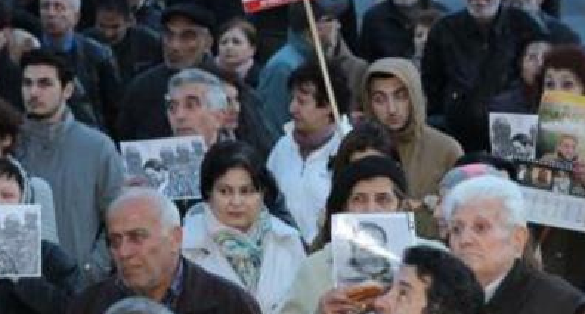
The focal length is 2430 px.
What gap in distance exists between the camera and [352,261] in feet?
30.5

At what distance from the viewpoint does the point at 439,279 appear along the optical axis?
774 cm

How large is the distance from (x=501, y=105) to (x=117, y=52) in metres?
4.29

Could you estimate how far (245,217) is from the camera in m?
10.4

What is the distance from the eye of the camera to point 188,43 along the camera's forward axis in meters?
15.1

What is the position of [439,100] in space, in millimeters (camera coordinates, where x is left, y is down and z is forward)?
(-951, -363, 15702)

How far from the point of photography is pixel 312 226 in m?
12.3

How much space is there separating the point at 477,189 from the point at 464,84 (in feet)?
21.6

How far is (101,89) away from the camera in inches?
631

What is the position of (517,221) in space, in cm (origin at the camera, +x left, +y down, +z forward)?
(-81, 24, 877)

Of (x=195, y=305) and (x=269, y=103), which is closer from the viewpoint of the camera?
(x=195, y=305)

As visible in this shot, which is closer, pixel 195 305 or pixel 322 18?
pixel 195 305

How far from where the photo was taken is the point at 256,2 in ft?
44.4

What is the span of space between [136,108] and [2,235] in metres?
4.10

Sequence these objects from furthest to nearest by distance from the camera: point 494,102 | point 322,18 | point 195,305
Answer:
point 322,18
point 494,102
point 195,305

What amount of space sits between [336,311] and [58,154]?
4.31 meters

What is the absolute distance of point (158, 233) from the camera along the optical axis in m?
9.02

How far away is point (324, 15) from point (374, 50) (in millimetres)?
1700

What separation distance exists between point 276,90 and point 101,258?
377 centimetres

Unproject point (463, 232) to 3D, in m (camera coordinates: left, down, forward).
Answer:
(-0.62, 0.27, 8.76)

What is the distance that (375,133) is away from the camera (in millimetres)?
11112

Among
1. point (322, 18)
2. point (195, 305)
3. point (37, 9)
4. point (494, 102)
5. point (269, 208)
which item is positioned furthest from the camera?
point (37, 9)

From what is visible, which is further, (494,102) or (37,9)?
(37,9)
